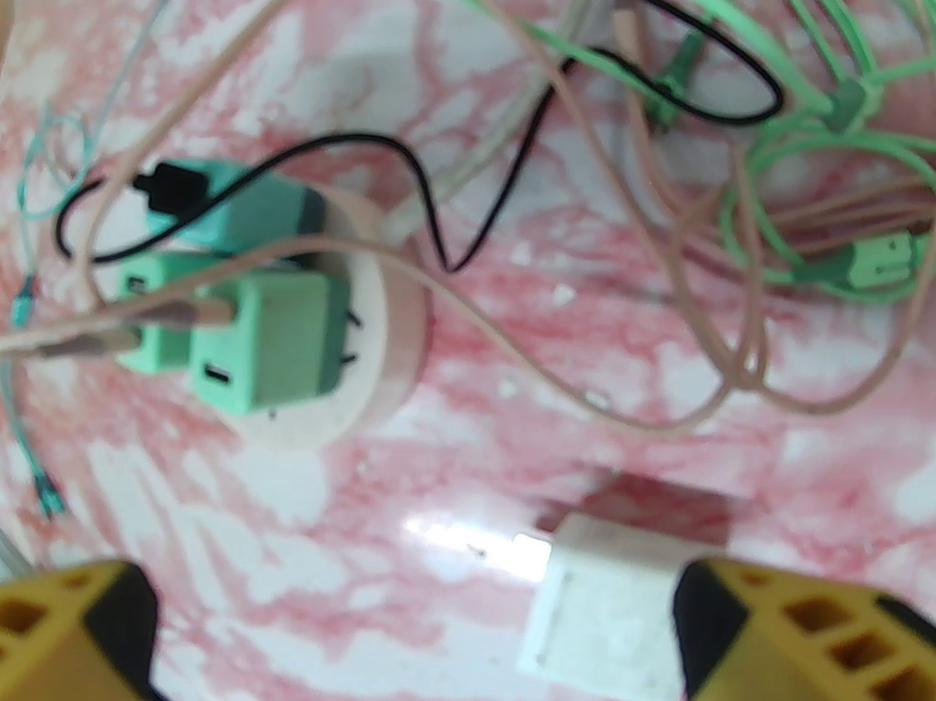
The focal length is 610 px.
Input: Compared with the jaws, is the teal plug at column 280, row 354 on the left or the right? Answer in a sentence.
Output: The teal plug at column 280, row 354 is positioned to the gripper's left.
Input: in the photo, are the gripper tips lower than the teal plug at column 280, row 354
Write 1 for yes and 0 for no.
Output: 1.
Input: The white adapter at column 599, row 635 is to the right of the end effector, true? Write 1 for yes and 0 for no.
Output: 1
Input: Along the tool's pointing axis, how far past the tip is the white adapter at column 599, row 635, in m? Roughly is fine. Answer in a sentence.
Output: Along the gripper's pointing direction, the white adapter at column 599, row 635 lies ahead of the fingertips by 0.04 meters.
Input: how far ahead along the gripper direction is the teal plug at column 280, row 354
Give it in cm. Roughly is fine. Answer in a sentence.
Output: Ignoring sideways offset, the teal plug at column 280, row 354 is ahead of the fingertips along the tool axis by 9 centimeters.
